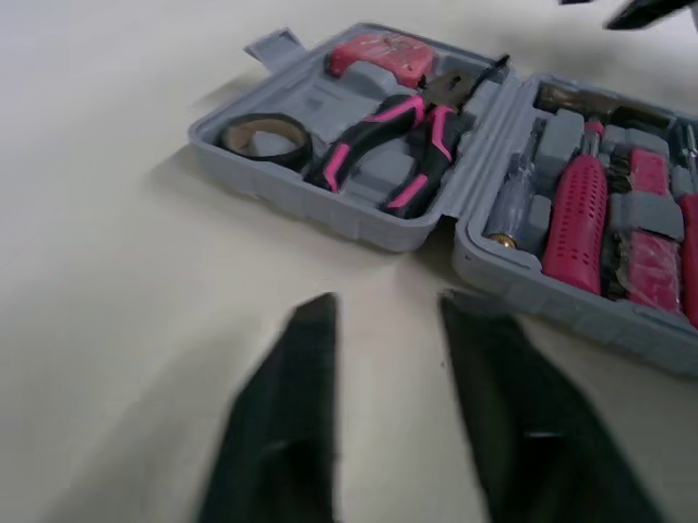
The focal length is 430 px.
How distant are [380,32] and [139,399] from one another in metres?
0.28

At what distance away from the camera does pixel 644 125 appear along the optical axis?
25.1 centimetres

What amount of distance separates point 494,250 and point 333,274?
0.06 m

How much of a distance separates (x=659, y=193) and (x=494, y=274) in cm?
10.8

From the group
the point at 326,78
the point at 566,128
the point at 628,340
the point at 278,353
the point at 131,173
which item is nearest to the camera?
the point at 278,353

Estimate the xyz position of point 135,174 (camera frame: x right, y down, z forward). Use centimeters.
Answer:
(-10.4, -4.2, 20.6)

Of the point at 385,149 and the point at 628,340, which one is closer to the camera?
the point at 628,340

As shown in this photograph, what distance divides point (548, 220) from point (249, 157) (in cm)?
13.3

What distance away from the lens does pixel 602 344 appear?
15.8 centimetres

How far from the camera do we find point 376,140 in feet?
0.70

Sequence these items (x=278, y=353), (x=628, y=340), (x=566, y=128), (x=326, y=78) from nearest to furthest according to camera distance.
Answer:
(x=278, y=353) → (x=628, y=340) → (x=566, y=128) → (x=326, y=78)

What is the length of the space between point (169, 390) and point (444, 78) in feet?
0.75

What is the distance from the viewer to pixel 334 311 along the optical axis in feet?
0.31

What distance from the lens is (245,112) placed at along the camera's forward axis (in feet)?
0.71

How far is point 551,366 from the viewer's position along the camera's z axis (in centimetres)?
7.2

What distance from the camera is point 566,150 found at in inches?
8.65

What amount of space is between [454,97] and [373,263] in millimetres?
127

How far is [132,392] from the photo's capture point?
13.2 centimetres

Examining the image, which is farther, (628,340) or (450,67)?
(450,67)

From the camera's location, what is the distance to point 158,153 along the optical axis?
0.722 ft

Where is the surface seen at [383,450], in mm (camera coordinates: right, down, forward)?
(9, 55, 125)

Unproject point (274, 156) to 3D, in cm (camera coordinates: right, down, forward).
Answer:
(-3.4, -4.7, 19.0)

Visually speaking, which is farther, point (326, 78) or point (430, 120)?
point (326, 78)
